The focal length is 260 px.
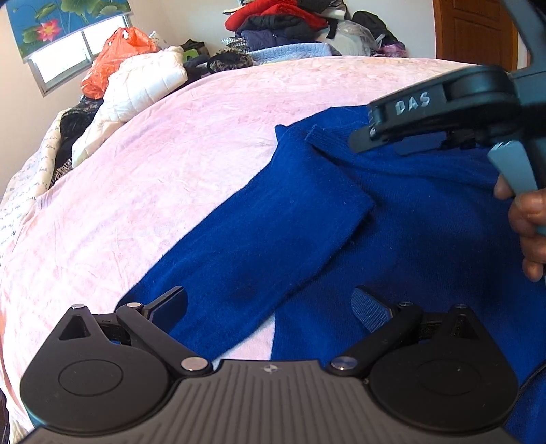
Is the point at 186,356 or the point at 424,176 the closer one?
the point at 186,356

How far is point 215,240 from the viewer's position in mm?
218

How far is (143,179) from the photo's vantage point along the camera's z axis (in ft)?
1.083

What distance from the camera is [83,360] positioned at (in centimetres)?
4.9

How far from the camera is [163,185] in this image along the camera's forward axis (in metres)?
0.306

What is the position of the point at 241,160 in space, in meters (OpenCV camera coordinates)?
(-0.035, -0.080, 0.300)

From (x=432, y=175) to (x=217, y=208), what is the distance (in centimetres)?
21.1

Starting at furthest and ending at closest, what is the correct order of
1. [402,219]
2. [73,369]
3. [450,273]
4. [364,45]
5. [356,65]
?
1. [364,45]
2. [356,65]
3. [402,219]
4. [450,273]
5. [73,369]

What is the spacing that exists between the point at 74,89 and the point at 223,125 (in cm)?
203.9

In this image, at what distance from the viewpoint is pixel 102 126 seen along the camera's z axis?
2.012 ft

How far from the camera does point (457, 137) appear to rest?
0.144 m

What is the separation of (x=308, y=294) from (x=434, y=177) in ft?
0.526

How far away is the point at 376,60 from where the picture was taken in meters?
0.531

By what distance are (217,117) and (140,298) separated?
0.342 meters

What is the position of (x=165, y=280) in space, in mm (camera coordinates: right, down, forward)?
(-89, 45, 201)

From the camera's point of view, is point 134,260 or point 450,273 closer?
point 450,273

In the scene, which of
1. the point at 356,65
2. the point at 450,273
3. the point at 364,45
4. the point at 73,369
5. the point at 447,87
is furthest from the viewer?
the point at 364,45

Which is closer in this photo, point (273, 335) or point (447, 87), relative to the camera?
point (447, 87)

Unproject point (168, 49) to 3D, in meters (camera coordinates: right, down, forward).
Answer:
(-0.364, -0.635, 0.692)

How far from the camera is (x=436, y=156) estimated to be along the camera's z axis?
0.209 meters

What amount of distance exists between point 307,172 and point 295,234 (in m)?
0.060

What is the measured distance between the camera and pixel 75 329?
7.1 centimetres

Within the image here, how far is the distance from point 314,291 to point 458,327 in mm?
102
